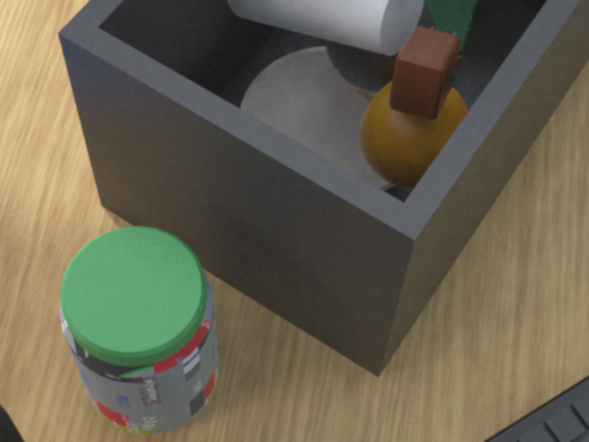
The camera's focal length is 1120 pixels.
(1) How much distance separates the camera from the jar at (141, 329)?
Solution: I'd estimate 53.1 centimetres.
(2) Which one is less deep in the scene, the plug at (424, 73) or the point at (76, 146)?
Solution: It looks like the plug at (424, 73) is nearer.
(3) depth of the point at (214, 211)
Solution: The depth is 59.8 centimetres.
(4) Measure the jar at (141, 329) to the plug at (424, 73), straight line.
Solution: Roughly 19.5 centimetres.
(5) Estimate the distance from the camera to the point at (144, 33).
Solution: It's roughly 59.1 centimetres from the lens.
